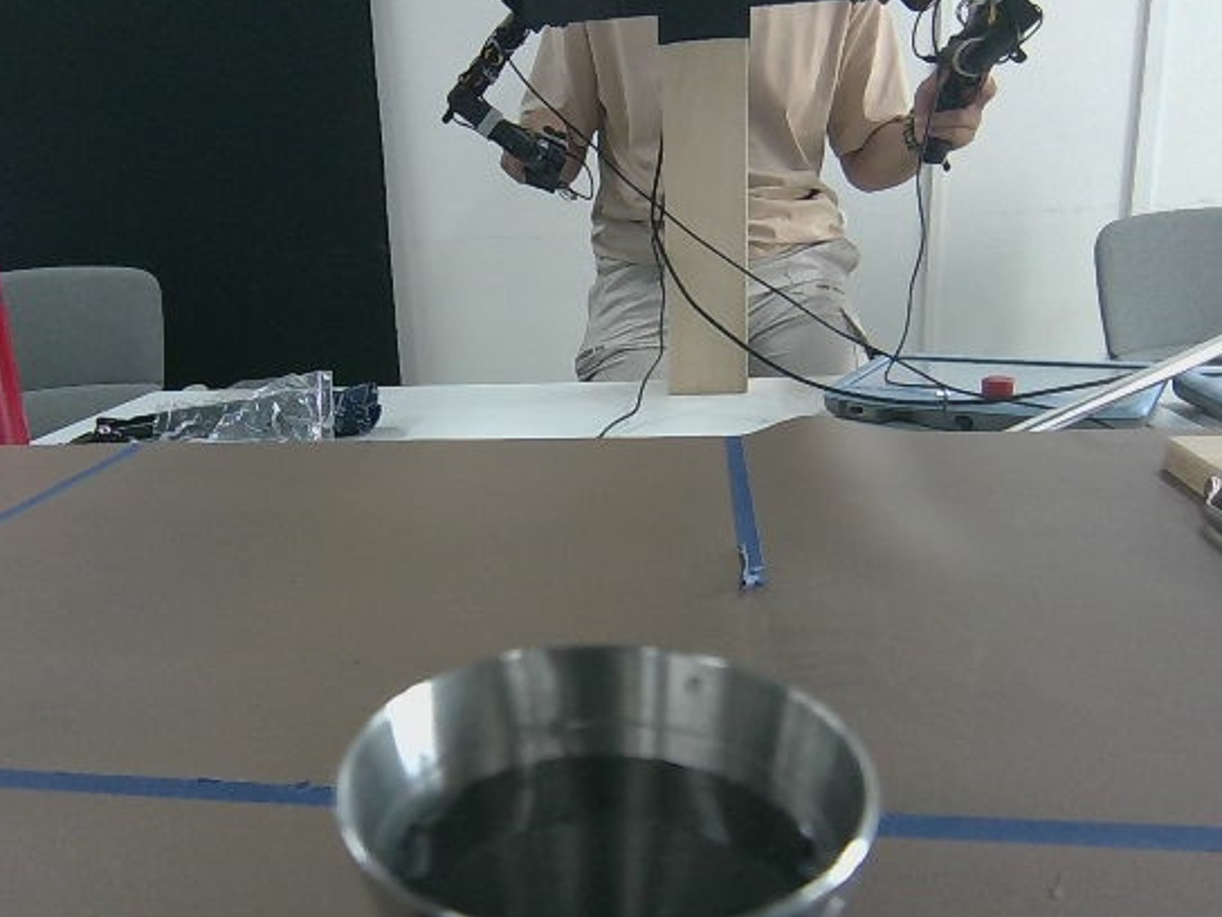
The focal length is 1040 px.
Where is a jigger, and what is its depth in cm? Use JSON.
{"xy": [585, 828], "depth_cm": 11.5}
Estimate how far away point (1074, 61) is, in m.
2.261
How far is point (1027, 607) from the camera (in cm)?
39.0
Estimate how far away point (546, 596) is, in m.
0.429
